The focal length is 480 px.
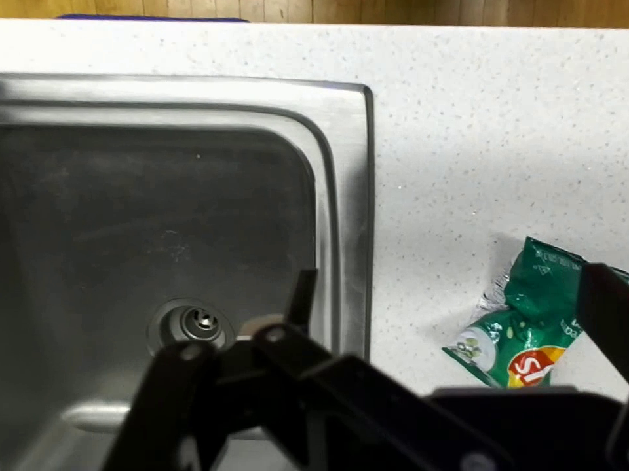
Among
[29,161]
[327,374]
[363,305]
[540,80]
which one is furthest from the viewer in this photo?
[29,161]

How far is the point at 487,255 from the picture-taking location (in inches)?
15.87

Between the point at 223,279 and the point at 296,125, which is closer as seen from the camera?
the point at 296,125

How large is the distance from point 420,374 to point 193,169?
32.0cm

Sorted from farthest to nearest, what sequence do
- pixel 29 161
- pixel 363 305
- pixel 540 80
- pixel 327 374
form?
pixel 29 161
pixel 363 305
pixel 540 80
pixel 327 374

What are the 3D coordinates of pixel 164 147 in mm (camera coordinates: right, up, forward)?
(-157, 93, 524)

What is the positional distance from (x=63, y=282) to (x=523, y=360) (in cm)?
52.4

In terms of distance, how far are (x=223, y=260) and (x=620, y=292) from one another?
1.610ft

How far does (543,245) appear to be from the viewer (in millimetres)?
391

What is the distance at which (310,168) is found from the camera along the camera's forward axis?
1.272 feet

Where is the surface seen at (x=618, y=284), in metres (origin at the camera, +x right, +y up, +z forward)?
(0.087, -0.014, 0.131)

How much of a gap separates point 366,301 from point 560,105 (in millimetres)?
226

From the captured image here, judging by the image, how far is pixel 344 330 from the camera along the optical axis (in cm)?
44.0

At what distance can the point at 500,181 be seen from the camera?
381mm

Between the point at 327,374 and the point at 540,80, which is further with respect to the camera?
the point at 540,80

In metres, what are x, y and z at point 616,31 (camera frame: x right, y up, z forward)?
(0.220, 0.149, 0.333)

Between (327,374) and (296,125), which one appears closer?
(327,374)

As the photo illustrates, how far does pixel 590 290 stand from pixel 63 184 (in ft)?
1.815

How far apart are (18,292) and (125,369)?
157mm

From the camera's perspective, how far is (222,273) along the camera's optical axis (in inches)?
23.11

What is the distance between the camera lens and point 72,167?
1.797 feet

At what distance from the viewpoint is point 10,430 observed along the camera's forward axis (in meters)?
0.588

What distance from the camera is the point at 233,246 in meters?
0.570
